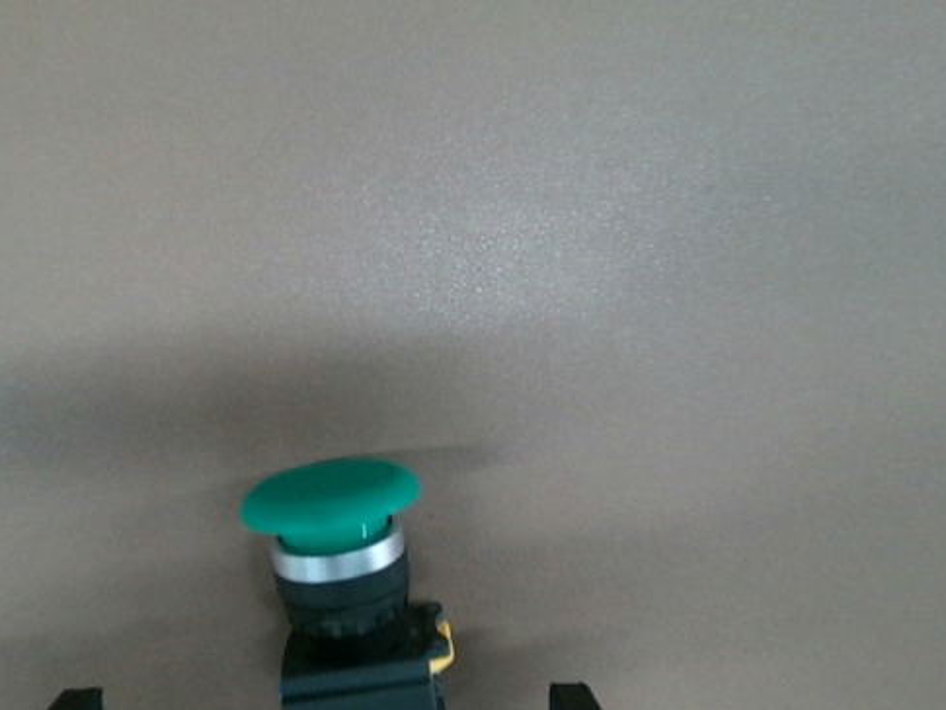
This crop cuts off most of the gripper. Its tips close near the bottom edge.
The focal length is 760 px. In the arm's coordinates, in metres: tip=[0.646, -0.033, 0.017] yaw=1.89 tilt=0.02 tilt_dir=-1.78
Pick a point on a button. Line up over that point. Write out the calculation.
Button: at (344, 627)
Going straight down, the gripper lands at: (327, 699)
Gap right in the picture ≈ 0.004 m
Gap up in the picture ≈ 0.015 m
Picture right, in the arm's axes = (cos(yaw), sin(yaw)) = (cos(1.89), sin(1.89)) = (-0.314, 0.949)
Picture up, in the arm's axes = (-sin(yaw), cos(yaw)) = (-0.949, -0.314)
Move = gap right × picture right + gap up × picture up = 0.004 × (-0.314, 0.949) + 0.015 × (-0.949, -0.314) = (-0.015, -0.001) m
New position = tip + move = (0.646, -0.033) + (-0.015, -0.001) = (0.631, -0.034) m
Length of the move = √((-0.015)² + (-0.001)²) = 0.015 m
Lined up before the move (within 0.02 m)? 0.015 < 0.02, so yes
